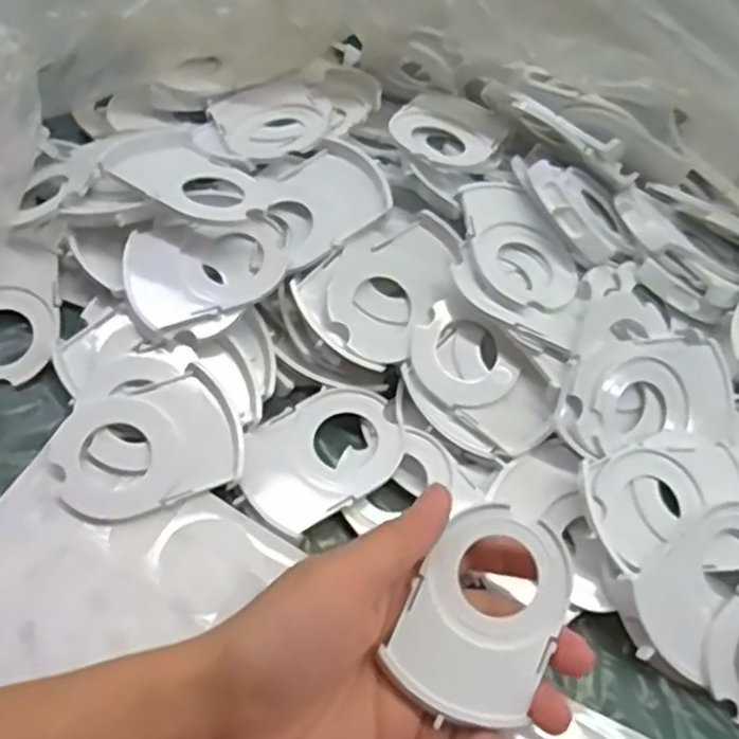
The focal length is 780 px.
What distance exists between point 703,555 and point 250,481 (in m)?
0.196

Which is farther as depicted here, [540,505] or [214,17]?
[214,17]

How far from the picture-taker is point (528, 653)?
280mm

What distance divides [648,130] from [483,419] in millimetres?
186

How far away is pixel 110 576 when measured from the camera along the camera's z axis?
314 millimetres

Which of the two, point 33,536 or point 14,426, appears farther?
point 14,426

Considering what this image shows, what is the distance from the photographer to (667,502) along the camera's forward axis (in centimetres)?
34.1

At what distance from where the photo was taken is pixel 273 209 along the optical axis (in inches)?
15.30

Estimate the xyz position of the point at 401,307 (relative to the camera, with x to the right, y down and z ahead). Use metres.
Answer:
(0.015, -0.030, 0.372)

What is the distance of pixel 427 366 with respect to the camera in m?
0.366

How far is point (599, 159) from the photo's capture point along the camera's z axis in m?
0.391

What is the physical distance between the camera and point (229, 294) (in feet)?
1.181

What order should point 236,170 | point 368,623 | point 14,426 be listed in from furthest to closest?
1. point 236,170
2. point 14,426
3. point 368,623

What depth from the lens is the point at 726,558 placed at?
0.332 meters

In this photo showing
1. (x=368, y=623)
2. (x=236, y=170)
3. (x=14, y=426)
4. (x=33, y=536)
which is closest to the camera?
(x=368, y=623)

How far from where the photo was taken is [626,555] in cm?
32.3

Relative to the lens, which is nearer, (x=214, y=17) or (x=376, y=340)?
(x=376, y=340)

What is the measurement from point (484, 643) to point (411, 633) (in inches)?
1.05

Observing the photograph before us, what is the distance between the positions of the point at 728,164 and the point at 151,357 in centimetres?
35.7

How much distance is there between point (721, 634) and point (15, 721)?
0.883 ft

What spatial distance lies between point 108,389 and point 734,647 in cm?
29.0

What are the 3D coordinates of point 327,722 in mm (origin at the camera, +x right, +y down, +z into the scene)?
(-15, 124, 273)

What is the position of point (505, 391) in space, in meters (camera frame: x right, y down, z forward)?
(0.064, 0.010, 0.364)
